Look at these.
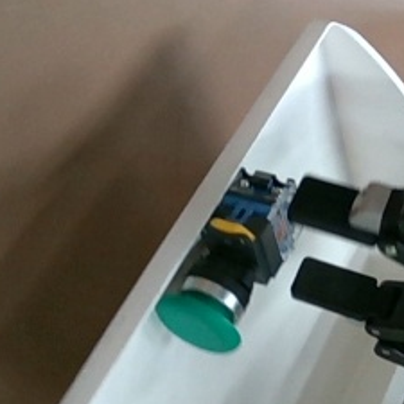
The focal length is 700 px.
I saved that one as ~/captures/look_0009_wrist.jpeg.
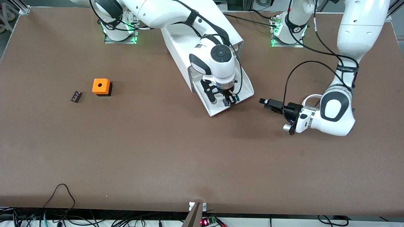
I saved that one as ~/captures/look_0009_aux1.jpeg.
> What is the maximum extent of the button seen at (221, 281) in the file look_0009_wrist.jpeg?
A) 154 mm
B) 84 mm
B
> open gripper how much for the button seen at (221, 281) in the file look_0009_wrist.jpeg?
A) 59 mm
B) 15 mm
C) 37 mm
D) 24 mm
C
